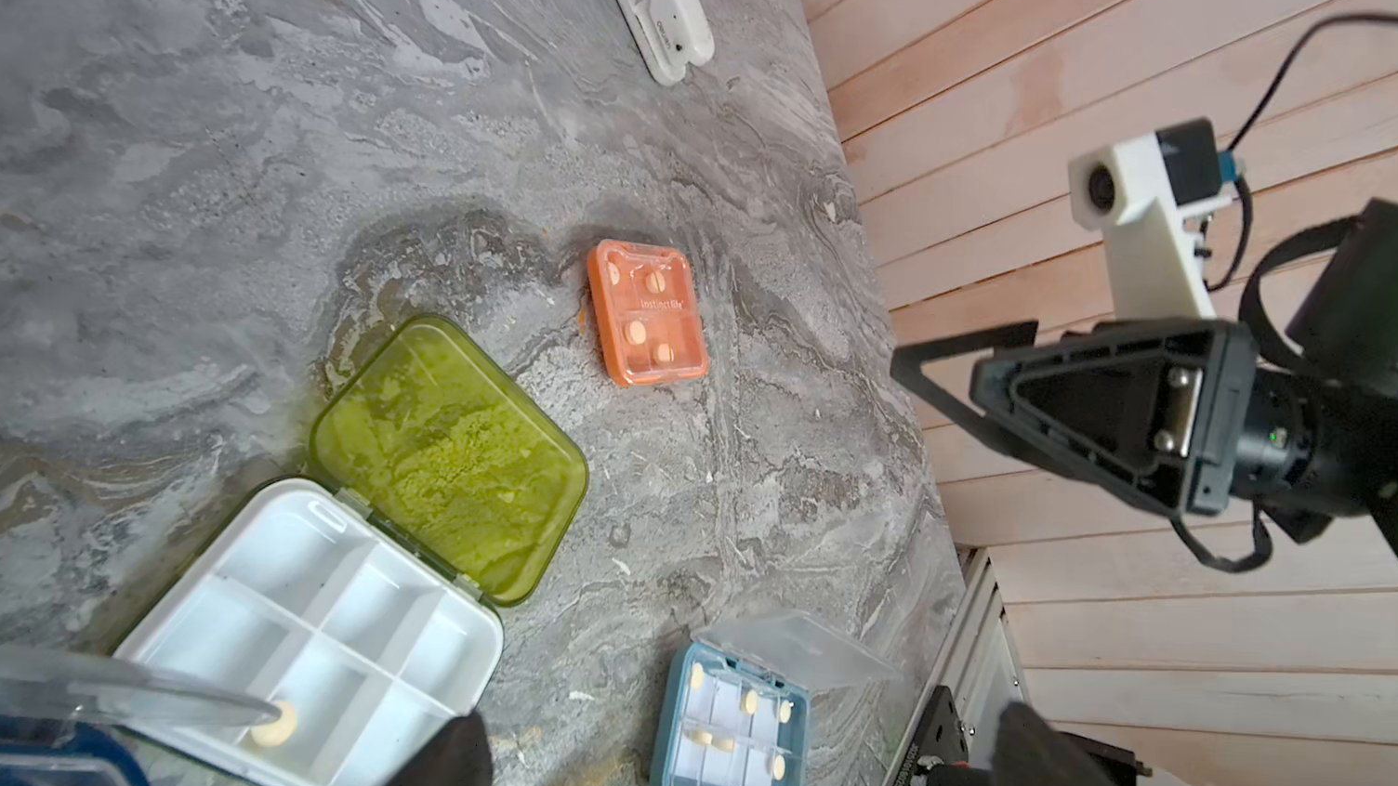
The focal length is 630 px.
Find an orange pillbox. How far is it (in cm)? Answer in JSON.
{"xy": [640, 280], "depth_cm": 31.7}
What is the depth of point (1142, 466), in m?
0.217
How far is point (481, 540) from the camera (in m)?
0.243
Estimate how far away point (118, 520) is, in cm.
16.6
